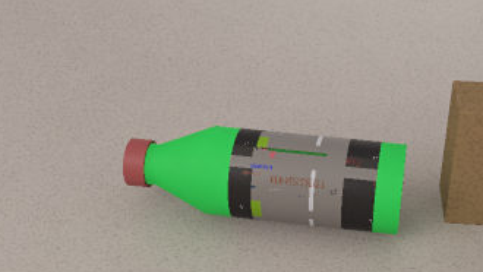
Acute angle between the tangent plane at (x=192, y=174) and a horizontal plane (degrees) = 70
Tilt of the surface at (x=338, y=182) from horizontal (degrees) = 58
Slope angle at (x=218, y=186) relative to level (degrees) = 79
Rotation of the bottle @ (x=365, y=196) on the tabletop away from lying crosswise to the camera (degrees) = 13
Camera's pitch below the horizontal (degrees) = 27
